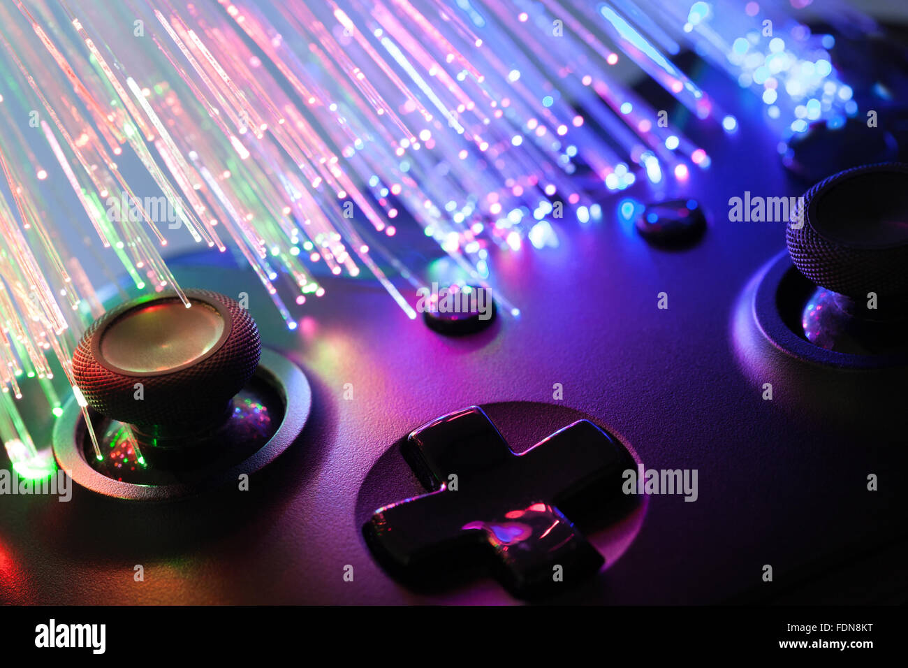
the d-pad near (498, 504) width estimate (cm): 2.2
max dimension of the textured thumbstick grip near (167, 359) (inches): 0.6
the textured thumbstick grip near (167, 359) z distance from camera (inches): 4.6
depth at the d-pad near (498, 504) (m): 0.114
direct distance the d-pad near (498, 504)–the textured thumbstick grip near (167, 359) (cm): 3.1
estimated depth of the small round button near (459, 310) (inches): 5.2
